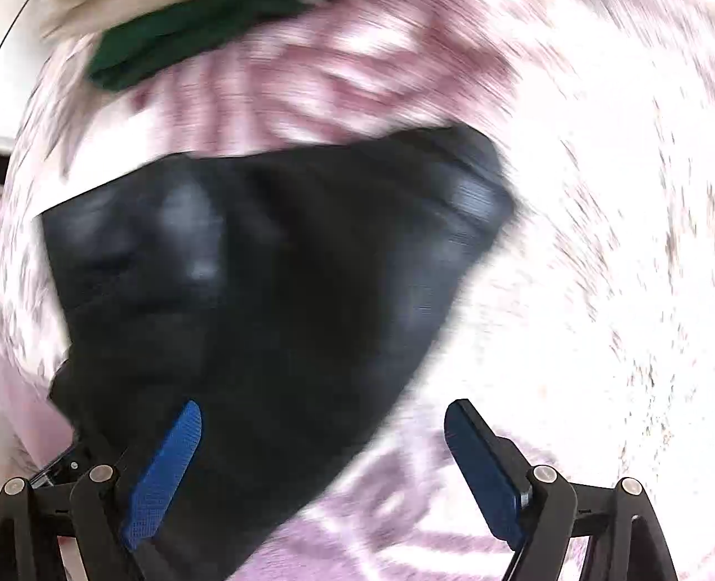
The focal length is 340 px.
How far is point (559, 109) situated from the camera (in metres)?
0.270

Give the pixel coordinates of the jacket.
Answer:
[268, 286]

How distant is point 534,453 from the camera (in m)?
0.256

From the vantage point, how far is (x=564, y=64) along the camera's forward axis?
0.878 ft

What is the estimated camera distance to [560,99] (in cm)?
26.9
